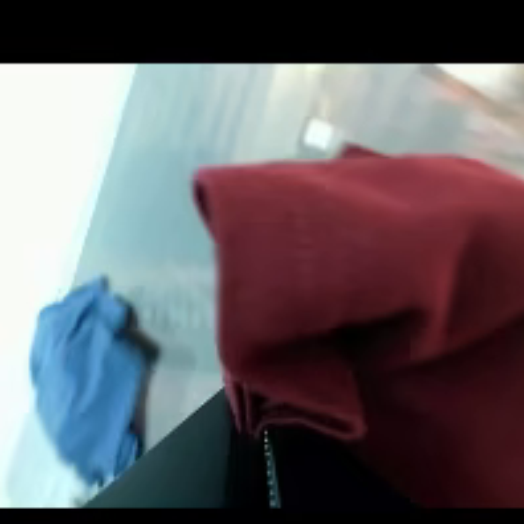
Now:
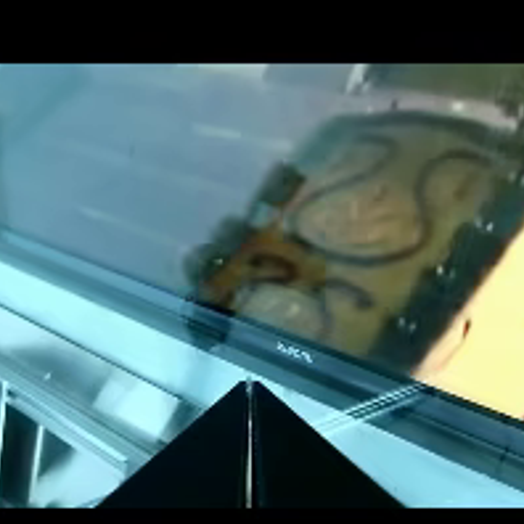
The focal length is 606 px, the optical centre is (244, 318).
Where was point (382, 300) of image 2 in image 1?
out of view
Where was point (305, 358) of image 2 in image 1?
out of view
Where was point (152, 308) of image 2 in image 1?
out of view
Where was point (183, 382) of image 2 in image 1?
out of view
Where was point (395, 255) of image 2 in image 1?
out of view
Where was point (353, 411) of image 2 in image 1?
out of view
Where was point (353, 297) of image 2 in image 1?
out of view
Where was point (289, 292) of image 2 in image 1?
out of view
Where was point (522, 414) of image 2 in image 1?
out of view
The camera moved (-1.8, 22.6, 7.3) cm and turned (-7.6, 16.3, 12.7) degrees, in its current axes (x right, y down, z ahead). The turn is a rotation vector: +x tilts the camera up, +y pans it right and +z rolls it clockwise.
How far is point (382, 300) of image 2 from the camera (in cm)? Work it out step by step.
Same point in image 1: out of view, so can't triangulate
Depth by eye ~ 37.5 cm
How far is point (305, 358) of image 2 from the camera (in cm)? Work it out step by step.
Same point in image 1: out of view, so can't triangulate
Depth by eye ~ 40.4 cm
